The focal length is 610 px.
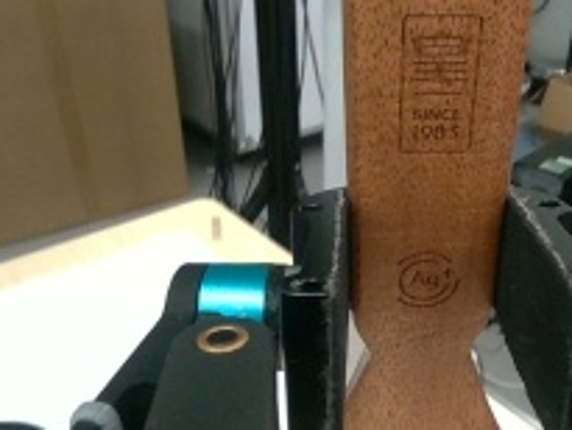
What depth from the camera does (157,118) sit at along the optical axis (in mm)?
2185

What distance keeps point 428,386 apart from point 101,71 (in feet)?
6.78

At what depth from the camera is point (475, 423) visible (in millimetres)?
105

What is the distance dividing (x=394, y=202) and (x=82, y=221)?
87.34 inches

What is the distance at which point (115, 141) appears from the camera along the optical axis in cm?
213.7

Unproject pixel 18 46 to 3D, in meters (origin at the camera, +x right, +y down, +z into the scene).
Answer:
(-0.771, -0.493, 1.877)

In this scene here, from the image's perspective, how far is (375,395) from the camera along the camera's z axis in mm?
107

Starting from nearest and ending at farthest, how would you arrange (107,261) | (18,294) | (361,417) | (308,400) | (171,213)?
(308,400), (361,417), (18,294), (107,261), (171,213)

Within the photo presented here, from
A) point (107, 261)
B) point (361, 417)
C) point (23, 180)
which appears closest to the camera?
point (361, 417)

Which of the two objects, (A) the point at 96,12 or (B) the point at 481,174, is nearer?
(B) the point at 481,174

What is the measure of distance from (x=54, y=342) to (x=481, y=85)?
636 mm

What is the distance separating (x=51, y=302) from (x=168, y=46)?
1549 millimetres

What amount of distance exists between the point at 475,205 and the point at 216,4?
4.903 ft

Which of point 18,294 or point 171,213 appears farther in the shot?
point 171,213

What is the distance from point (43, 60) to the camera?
1.92m

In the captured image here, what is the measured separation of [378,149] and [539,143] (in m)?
2.78

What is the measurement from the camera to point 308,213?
0.310 ft

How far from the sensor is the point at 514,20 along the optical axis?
0.268ft

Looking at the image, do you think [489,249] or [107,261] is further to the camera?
[107,261]

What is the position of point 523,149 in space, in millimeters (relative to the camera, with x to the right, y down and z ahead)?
(1061, -293, 2598)

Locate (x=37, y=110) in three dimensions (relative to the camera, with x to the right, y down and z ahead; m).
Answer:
(-0.754, -0.323, 1.975)

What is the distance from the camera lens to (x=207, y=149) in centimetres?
262.2

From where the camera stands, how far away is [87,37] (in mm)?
1955
